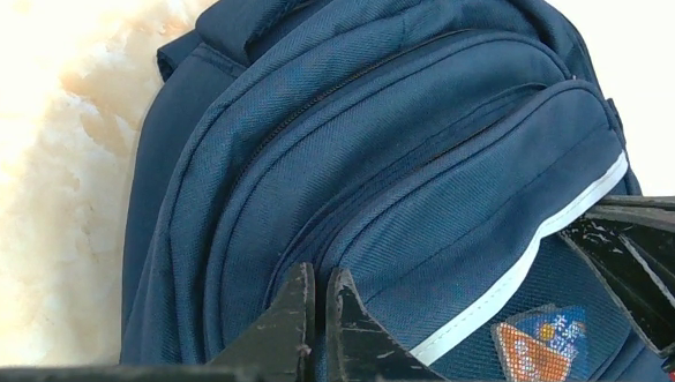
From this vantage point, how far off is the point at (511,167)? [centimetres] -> About 19.8 centimetres.
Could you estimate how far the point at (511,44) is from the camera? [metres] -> About 0.225 metres.
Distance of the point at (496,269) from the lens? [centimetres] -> About 17.5 centimetres.
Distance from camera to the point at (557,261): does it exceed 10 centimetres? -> Yes.
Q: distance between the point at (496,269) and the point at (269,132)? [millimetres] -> About 93 millimetres.
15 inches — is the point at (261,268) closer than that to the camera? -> Yes.
